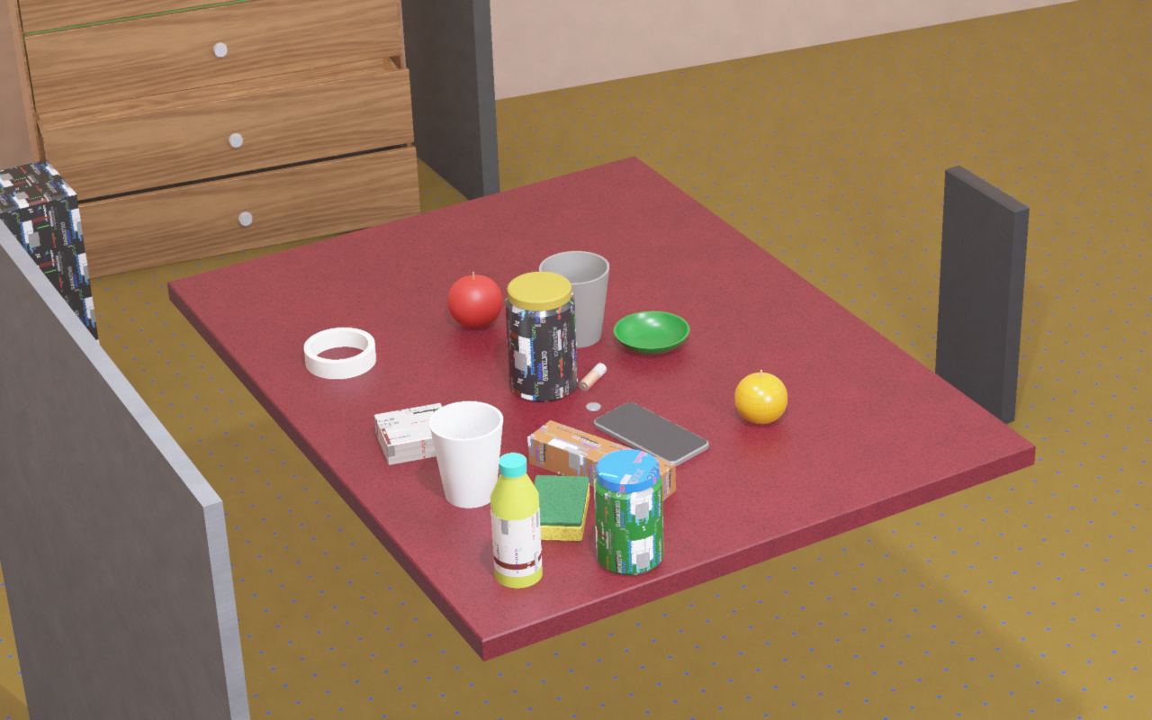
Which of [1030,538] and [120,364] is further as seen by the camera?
[120,364]

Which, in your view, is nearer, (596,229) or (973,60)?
(596,229)

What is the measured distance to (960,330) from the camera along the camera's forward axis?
423.0 cm

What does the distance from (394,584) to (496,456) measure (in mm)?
1085

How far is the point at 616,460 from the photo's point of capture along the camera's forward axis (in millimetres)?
2683

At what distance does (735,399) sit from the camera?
2964 mm

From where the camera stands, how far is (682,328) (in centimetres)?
315.8

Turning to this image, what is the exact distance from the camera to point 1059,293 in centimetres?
460.8

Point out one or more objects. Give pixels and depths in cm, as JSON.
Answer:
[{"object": "bottle", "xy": [516, 525], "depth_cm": 265.2}]

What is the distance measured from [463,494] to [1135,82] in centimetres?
307.0

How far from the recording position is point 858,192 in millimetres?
5011

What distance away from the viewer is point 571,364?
9.928ft

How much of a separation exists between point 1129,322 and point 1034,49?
4.263 ft

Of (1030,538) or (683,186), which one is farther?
(683,186)

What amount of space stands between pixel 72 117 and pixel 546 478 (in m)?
2.27

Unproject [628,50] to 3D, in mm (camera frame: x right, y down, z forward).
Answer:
(121, -709, 5527)

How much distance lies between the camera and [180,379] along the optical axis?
4.44m

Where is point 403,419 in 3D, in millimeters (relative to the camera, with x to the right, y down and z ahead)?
(-211, 73, 2958)
